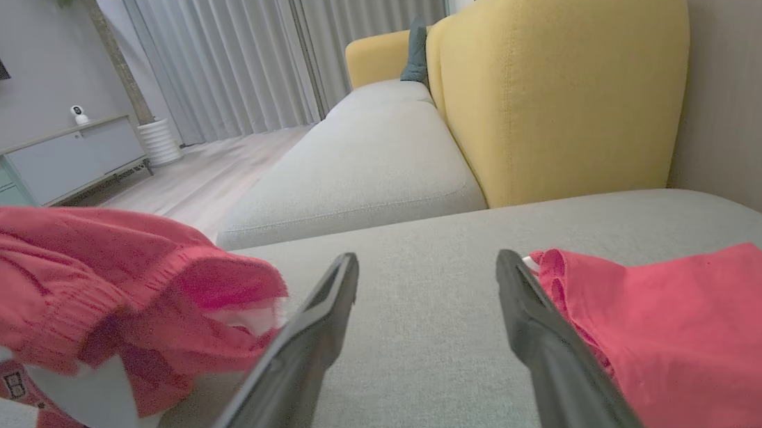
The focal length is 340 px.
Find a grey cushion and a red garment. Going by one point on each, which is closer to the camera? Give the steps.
Grey cushion: at (426, 394), depth ≈ 24.1 cm
Red garment: at (114, 296), depth ≈ 14.8 cm
Depths: 14.8 < 24.1
Closer to the camera: red garment
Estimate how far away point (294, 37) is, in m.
3.32
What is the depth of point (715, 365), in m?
0.19
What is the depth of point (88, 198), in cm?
240.3
